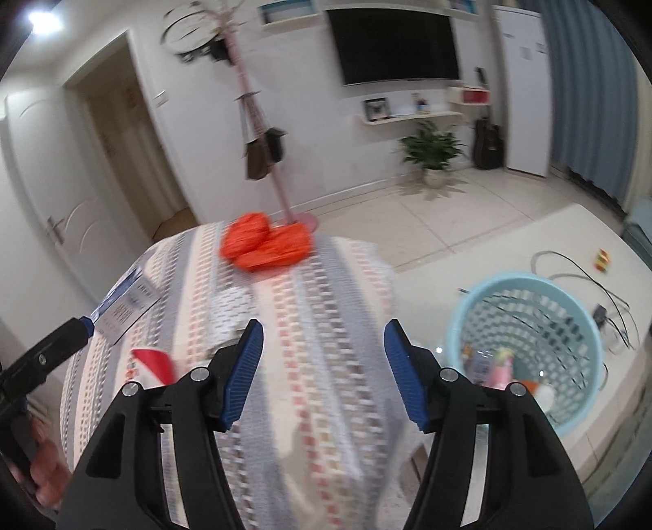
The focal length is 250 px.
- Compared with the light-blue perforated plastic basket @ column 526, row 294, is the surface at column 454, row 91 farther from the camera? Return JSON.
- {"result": true}
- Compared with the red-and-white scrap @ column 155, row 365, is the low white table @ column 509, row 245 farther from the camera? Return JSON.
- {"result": true}
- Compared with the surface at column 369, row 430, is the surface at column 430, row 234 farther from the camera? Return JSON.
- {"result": true}
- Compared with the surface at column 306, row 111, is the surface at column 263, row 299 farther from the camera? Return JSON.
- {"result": false}
